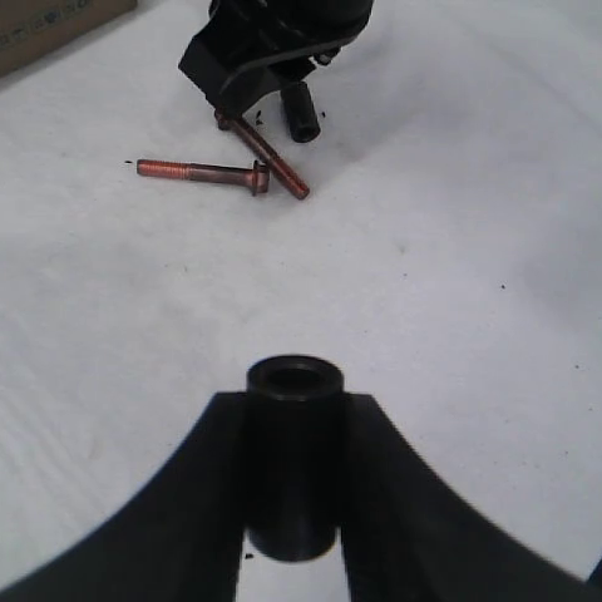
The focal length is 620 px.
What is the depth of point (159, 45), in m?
0.395
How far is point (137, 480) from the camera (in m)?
0.279
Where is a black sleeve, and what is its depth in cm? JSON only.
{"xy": [295, 463], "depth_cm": 10.2}
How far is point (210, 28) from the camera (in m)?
0.256
